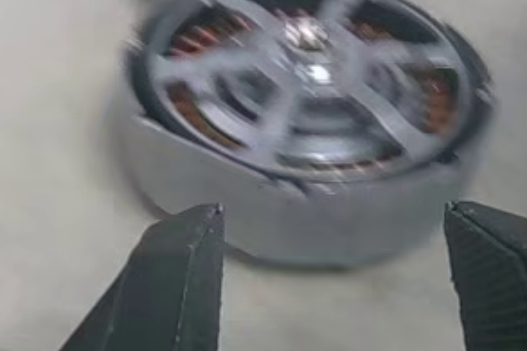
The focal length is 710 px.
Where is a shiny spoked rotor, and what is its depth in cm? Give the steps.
Position in the image: (312, 76)
Opposite edges: (142, 75), (468, 75)
Span in pixels = 468 − 142 = 326 px
Actual span ≈ 8.1 cm
Depth = focal length × actual span ÷ span in pixels = 710 × 8.1 ÷ 326 = 17.6 cm
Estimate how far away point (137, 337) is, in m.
0.069
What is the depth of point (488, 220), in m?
0.090
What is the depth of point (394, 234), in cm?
15.9
